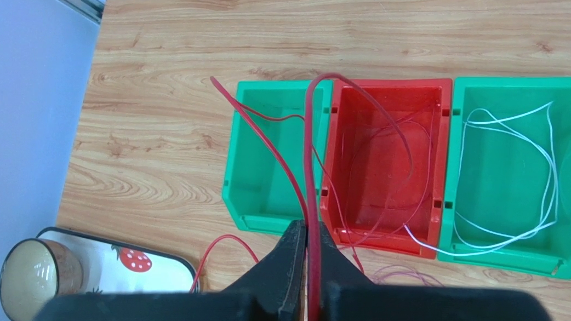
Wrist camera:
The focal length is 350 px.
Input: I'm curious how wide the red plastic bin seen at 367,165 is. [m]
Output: 0.118 m
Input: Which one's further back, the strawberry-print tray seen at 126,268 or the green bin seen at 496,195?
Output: the strawberry-print tray
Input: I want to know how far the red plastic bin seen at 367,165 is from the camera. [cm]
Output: 43.5 cm
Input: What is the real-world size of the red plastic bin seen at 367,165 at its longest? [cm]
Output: 18.0 cm
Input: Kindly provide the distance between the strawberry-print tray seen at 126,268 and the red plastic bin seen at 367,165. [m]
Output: 0.403 m
